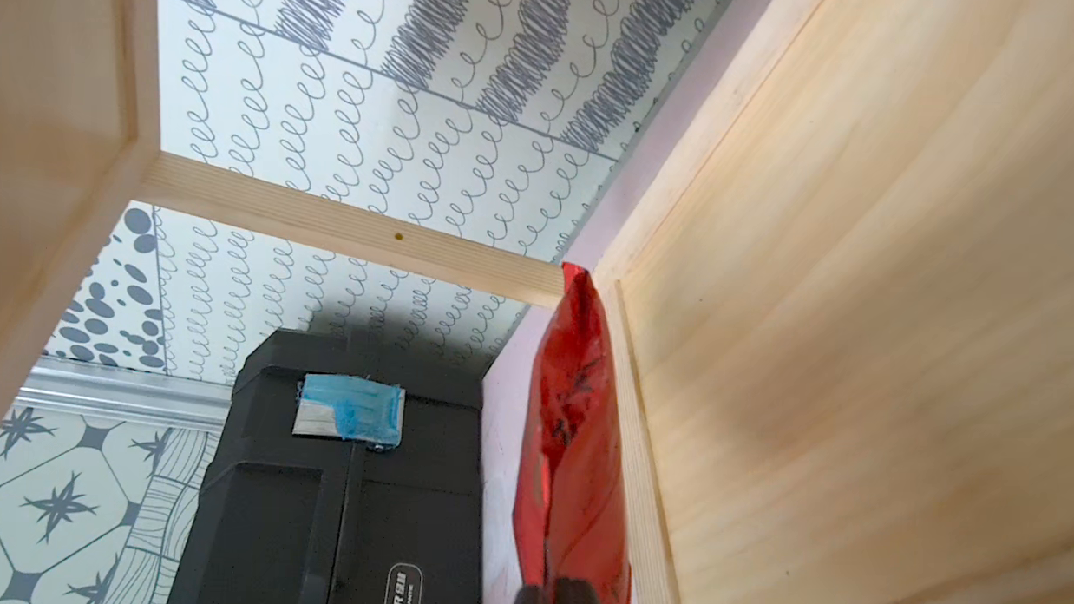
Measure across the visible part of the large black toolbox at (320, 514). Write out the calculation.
Actual size ≈ 17.7 cm
Opposite edges: (196, 513), (481, 516)
Size in pixels = √((481 − 196)² + (516 − 513)²) = 285 px
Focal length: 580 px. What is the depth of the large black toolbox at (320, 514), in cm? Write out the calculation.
Depth = focal length × actual size ÷ size in pixels = 580 × 17.7 ÷ 285 = 36.0 cm
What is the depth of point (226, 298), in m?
0.472
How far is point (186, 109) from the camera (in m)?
0.345
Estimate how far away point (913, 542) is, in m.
0.116
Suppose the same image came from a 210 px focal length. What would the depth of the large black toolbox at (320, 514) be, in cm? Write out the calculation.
Depth = focal length × actual size ÷ size in pixels = 210 × 17.7 ÷ 285 = 13.0 cm
